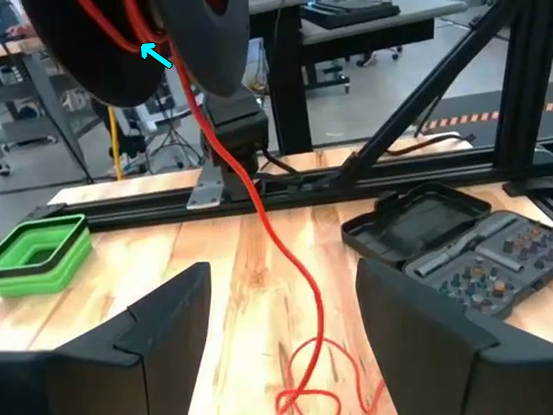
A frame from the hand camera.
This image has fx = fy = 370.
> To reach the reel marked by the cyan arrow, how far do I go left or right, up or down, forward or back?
0.042 meters to the left / 0.063 meters up / 0.020 meters forward
